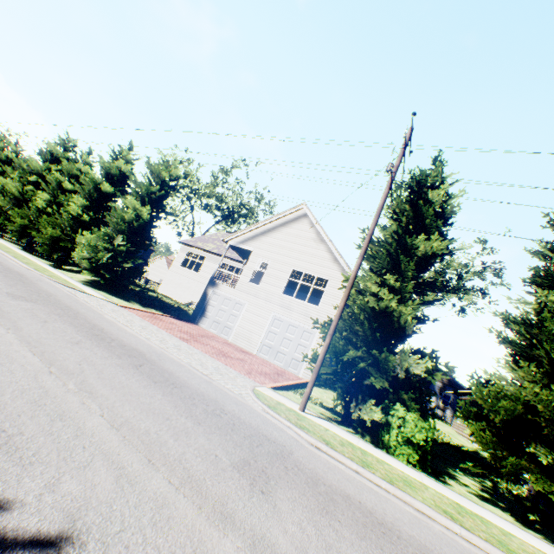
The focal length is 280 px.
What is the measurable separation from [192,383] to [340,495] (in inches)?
161

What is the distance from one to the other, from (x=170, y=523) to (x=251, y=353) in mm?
15541

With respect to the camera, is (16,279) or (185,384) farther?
(16,279)

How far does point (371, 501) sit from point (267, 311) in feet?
46.8

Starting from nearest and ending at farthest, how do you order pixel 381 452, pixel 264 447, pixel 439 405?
pixel 264 447 → pixel 381 452 → pixel 439 405

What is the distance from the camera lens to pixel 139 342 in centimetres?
874

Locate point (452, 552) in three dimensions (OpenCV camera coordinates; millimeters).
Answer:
(2722, 4281, 4301)

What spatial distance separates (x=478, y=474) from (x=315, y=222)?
51.1ft

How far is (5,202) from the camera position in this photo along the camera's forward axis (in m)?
25.4

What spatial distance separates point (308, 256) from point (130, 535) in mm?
17747

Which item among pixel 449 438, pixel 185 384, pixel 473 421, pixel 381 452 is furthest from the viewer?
pixel 449 438

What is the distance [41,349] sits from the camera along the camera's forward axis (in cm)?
484

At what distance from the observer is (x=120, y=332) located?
8.88m

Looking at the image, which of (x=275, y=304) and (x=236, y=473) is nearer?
(x=236, y=473)

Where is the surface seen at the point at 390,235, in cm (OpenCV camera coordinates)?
(460, -170, 1119)

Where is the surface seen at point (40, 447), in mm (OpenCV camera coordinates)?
(-2224, 1606, 2602)

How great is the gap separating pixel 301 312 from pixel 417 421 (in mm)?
9929

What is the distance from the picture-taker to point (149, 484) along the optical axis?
277cm

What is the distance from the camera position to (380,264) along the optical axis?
37.6ft

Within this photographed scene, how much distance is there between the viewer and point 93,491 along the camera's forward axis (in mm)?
2387

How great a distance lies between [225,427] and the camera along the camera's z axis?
5098 mm

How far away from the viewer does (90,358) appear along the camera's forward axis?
5434 millimetres

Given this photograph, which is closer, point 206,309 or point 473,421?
point 473,421
